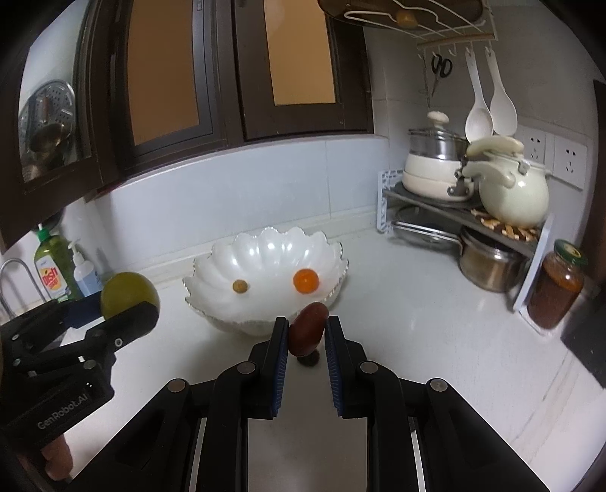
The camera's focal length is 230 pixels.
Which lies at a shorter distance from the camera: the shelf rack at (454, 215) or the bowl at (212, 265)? the shelf rack
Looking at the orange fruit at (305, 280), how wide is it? 46 mm
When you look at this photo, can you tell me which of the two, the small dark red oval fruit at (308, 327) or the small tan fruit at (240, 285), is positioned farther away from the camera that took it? the small tan fruit
